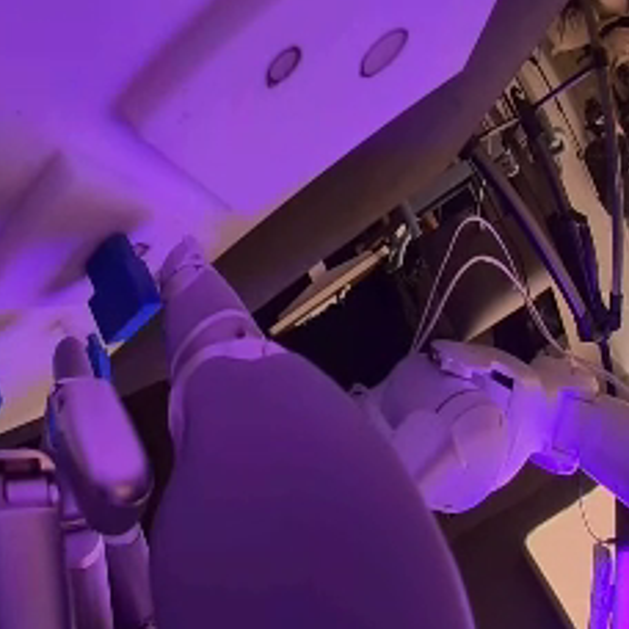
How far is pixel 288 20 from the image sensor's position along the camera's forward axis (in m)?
0.090

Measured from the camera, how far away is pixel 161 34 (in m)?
0.076

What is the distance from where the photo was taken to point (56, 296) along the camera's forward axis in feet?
0.380

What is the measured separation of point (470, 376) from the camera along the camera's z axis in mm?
278

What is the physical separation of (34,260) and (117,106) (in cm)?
4.6

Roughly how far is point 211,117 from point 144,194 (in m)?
0.033

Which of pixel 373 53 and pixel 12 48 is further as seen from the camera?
pixel 373 53

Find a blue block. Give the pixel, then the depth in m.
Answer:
[125, 285], 0.111 m

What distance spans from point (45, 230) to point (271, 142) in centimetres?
8.9

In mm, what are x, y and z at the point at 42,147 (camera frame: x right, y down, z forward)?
(-61, -37, 72)

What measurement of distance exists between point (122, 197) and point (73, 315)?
0.257 feet

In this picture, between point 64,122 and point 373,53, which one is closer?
point 64,122

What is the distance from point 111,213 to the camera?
0.107 meters

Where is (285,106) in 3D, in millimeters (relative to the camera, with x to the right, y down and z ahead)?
(-7, -58, 127)

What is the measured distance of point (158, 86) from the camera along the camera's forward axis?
84 millimetres

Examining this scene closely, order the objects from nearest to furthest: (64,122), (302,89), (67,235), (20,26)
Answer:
(20,26)
(64,122)
(67,235)
(302,89)

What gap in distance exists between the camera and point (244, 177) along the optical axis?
6.06 inches

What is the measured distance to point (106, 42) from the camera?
2.60 inches
